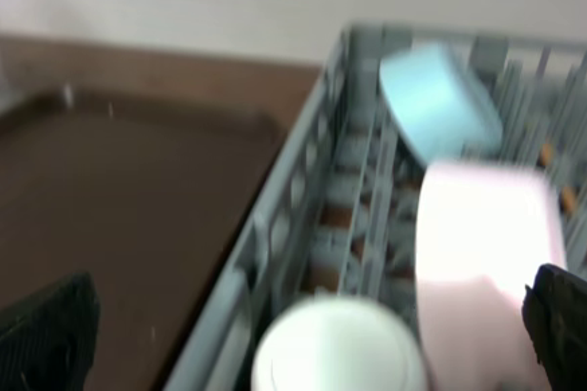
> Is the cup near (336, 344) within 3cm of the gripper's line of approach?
no
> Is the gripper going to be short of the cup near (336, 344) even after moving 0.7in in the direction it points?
yes
